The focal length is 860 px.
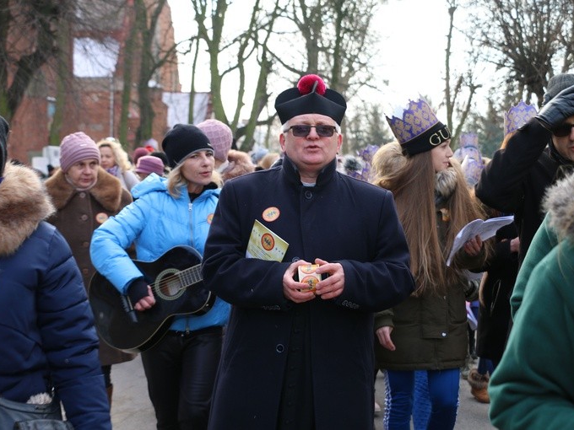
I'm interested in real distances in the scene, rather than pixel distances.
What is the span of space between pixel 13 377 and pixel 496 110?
63.9ft

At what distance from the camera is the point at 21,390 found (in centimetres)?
287

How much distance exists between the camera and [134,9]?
2166cm

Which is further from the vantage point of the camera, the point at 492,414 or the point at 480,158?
the point at 480,158

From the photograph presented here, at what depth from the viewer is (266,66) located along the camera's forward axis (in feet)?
80.4

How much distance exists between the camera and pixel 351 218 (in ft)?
11.7

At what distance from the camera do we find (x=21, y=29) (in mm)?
18140

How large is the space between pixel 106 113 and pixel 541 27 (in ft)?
94.3

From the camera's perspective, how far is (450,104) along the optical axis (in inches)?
1019

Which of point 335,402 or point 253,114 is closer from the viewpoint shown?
point 335,402

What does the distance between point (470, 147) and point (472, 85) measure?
10100 mm

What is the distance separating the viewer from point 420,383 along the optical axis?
485cm

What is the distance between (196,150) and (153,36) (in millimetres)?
21429

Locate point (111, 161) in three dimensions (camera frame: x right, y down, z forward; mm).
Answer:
(-2066, -632, 10137)

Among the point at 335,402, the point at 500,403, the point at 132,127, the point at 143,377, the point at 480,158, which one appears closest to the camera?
the point at 500,403

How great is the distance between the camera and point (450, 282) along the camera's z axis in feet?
15.3

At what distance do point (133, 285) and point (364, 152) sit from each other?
584 cm

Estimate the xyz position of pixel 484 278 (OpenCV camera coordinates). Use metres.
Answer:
(1.14, 0.37, 4.94)

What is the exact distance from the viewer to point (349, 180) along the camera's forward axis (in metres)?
3.73

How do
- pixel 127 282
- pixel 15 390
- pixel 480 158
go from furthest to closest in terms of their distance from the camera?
pixel 480 158 → pixel 127 282 → pixel 15 390

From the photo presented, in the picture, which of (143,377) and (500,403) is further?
(143,377)

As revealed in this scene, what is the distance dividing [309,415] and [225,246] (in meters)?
0.76

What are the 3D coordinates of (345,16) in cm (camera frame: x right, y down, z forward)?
(163, -553, 2380)
